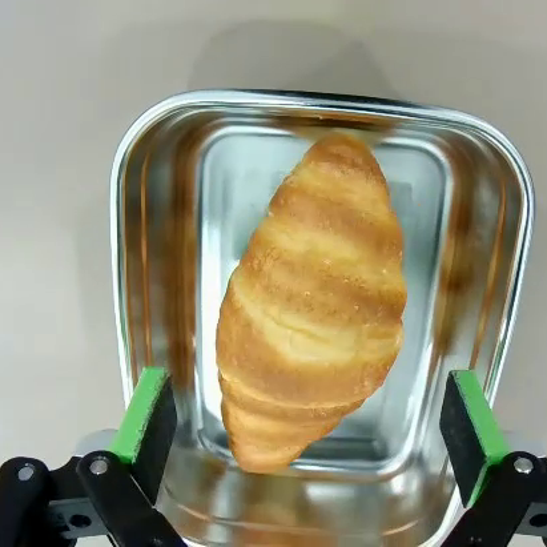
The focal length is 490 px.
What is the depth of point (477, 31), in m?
0.170
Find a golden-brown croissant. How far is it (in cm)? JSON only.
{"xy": [314, 301], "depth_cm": 15.5}
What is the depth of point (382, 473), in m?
0.220
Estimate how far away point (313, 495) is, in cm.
21.1
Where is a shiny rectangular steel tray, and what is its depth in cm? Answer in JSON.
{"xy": [153, 148], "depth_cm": 14.8}
